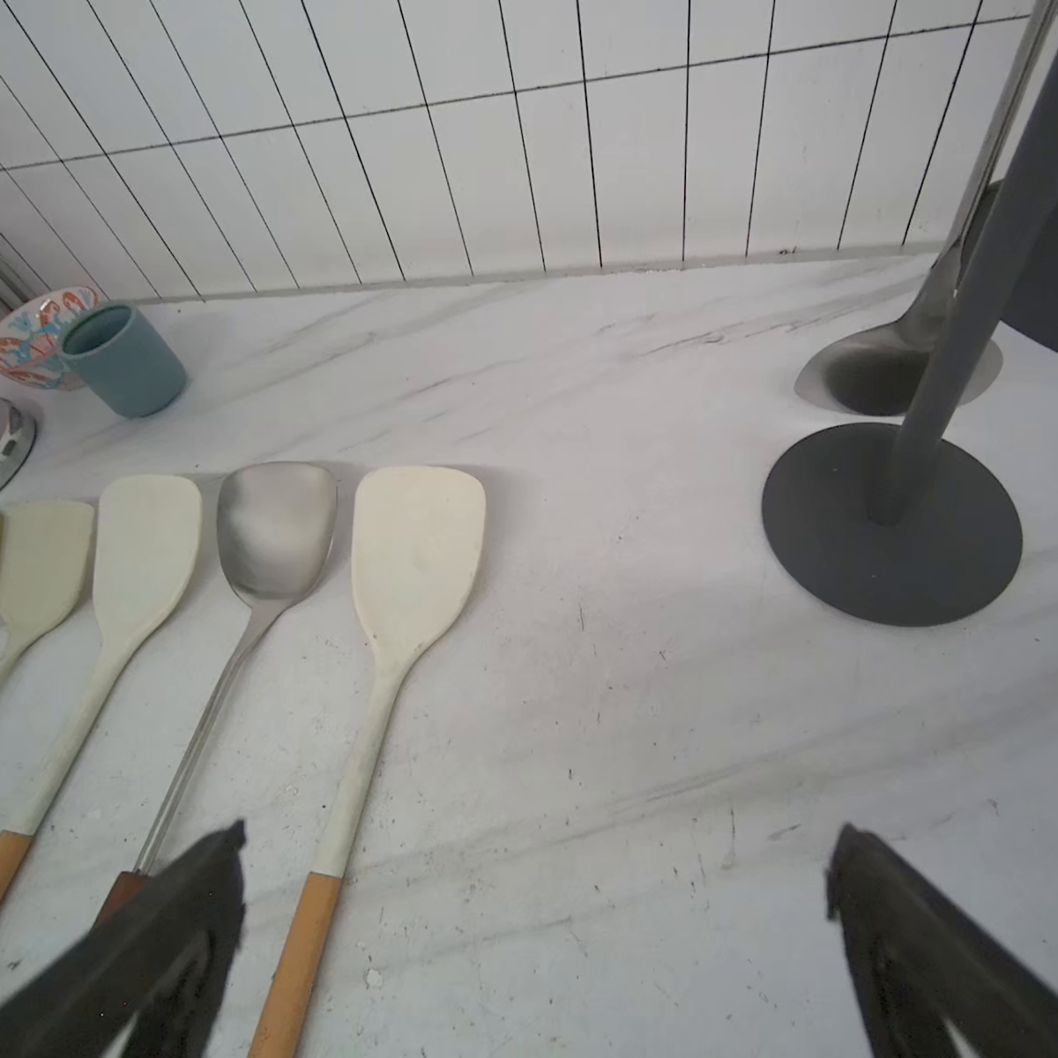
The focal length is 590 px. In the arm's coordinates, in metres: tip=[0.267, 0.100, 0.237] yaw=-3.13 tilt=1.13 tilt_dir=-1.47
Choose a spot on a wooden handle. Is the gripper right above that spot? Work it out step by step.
Wooden handle: at (306, 942)
Where the gripper would land: (627, 970)
Error right in the image ≈ -0.154 m
Error up in the image ≈ 0.010 m
Image right, in the arm's axes = (cos(yaw), sin(yaw)) = (cos(-3.13), sin(-3.13)) = (-1.000, -0.012)
Image up, in the arm's axes = (-sin(yaw), cos(yaw)) = (0.012, -1.000)
Move = error right × image right + error up × image up = -0.154 × (-1.000, -0.012) + 0.010 × (0.012, -1.000) = (0.154, -0.008) m
Goal = tip + move = (0.267, 0.100) + (0.154, -0.008) = (0.421, 0.092) m
Distance to move = √(0.154² + (-0.008)²) = 0.154 m
Lined up (within 0.02 m)? 0.154 ≥ 0.02, so no
